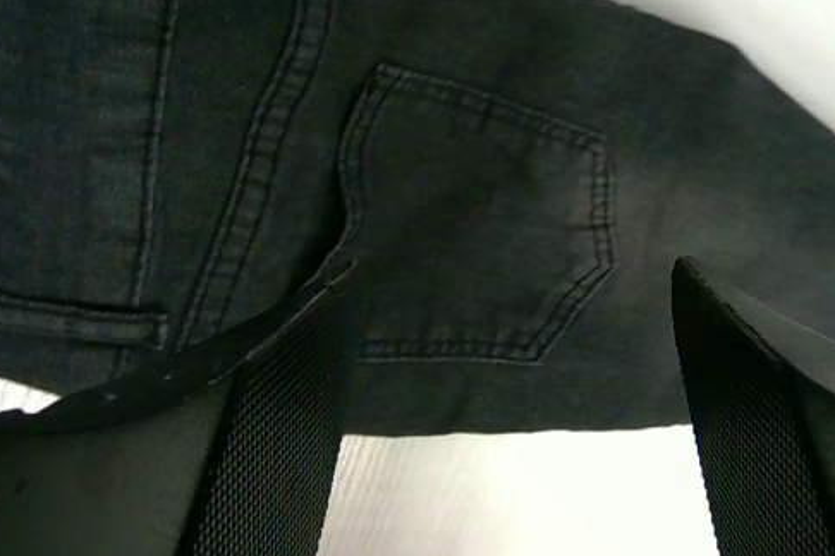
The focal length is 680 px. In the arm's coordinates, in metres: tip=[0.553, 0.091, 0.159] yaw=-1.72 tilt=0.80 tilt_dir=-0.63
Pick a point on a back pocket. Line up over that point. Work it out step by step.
Back pocket: pixel (478, 222)
Spot straight below the gripper: (375, 183)
Error right in the image ~ 0.047 m
Error up in the image ~ -0.022 m
Image right, in the arm's axes = (cos(yaw), sin(yaw)) = (cos(-1.72), sin(-1.72)) = (-0.149, -0.989)
Image up, in the arm's axes = (-sin(yaw), cos(yaw)) = (0.989, -0.149)
Move = error right * image right + error up * image up = 0.047 * (-0.149, -0.989) + (-0.022) * (0.989, -0.149) = (-0.029, -0.043) m
Goal = tip + move = (0.553, 0.091) + (-0.029, -0.043) = (0.524, 0.048) m
Length of the move = sqrt((-0.029)**2 + (-0.043)**2) = 0.052 m
Lined up before moving (within 0.02 m)? 0.052 >= 0.02, so no
